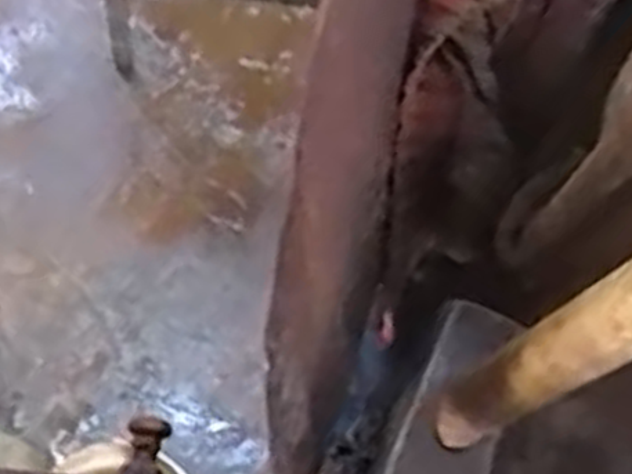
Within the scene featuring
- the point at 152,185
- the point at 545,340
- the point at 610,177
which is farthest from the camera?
the point at 152,185

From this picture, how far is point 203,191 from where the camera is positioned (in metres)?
1.39

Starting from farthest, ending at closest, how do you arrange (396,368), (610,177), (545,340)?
(396,368) → (610,177) → (545,340)

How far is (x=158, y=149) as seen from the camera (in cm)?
143.5

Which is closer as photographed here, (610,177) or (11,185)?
(610,177)

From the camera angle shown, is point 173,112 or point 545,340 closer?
point 545,340

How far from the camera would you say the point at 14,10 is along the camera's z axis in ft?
5.18

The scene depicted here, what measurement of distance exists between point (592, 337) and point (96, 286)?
106.0 centimetres

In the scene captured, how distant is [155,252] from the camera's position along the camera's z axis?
134.9cm

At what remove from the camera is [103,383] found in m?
1.25

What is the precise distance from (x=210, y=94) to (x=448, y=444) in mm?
1097

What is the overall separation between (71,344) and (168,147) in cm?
30.5

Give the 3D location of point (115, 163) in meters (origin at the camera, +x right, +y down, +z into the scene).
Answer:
(-0.265, -0.096, 1.425)

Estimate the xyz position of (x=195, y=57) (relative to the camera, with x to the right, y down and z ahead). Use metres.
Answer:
(-0.168, -0.251, 1.511)

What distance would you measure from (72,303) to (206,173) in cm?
24.4

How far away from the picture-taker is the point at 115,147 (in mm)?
1438

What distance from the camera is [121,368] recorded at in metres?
1.26

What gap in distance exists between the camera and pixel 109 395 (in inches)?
49.19

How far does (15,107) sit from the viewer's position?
148.1 cm

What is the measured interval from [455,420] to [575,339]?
0.11 metres

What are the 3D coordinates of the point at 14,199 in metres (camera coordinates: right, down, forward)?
(-0.396, -0.049, 1.417)

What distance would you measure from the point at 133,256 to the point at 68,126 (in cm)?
24.3
